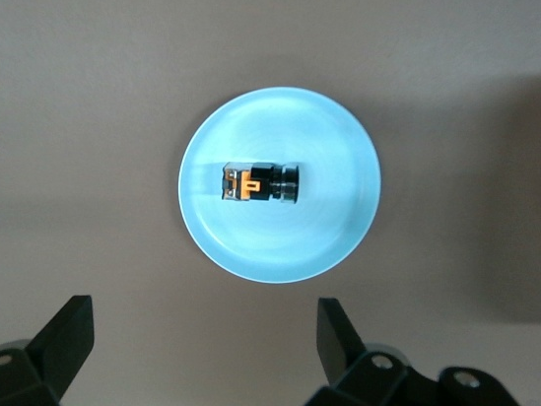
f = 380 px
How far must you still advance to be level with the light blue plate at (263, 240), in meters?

0.212

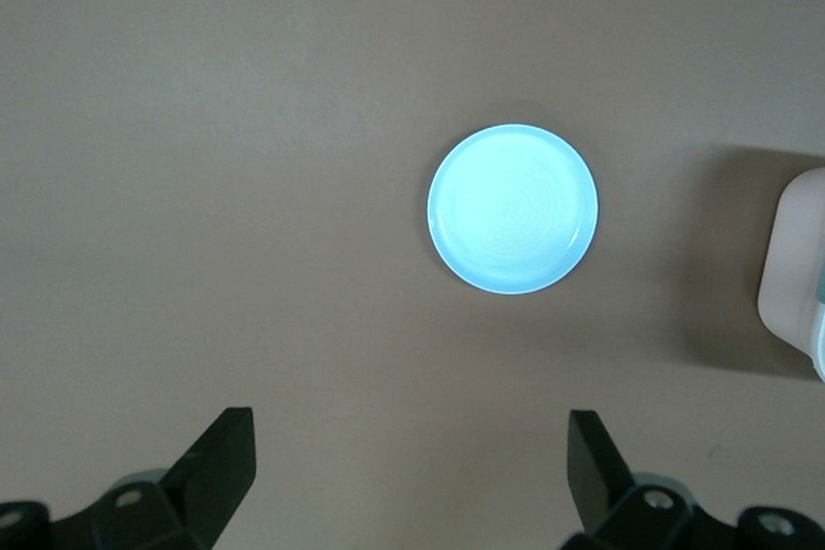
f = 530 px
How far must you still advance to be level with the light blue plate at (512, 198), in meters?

0.433

